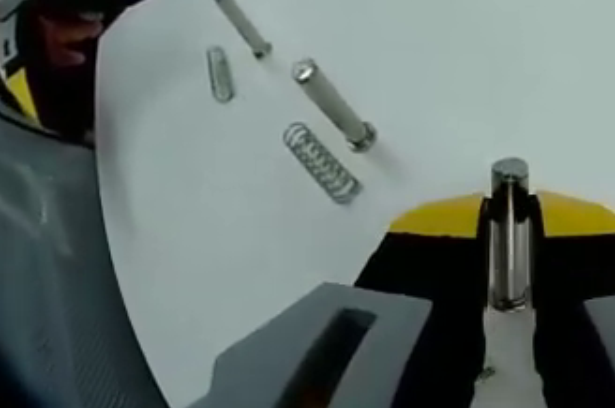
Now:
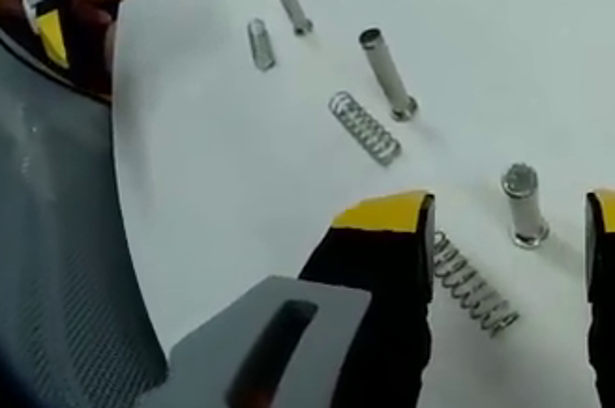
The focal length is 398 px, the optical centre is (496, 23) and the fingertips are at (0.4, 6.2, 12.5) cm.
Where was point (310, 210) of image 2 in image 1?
[275, 255]
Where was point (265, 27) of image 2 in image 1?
[224, 54]
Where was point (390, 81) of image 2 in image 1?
[339, 111]
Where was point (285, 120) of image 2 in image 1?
[248, 154]
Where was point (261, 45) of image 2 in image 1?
[220, 76]
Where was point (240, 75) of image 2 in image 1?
[204, 108]
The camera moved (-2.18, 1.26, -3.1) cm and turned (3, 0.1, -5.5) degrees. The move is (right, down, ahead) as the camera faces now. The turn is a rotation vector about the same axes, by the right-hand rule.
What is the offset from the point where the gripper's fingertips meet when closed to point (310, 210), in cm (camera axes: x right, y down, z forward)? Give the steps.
In image 1: (275, 255)
Lens distortion: too large to triangulate
Depth ≈ 17.0 cm
Right of the camera ≈ -9.5 cm
Down from the camera ≈ 9.5 cm
From the fingertips = (right, down, depth) − fingertips = (-9.5, 9.5, 17.0) − (0.4, 6.2, 12.5) = (-9.9, 3.3, 4.5) cm
Between the fingers? no
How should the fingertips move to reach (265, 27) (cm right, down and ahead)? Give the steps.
In image 1: (224, 54)
Lens distortion: too large to triangulate
Depth ≈ 28.1 cm
Right of the camera ≈ -18.6 cm
Down from the camera ≈ 0.3 cm
From the fingertips = (right, down, depth) − fingertips = (-18.6, 0.3, 28.1) − (0.4, 6.2, 12.5) = (-19.0, -5.9, 15.6) cm
Between the fingers? no
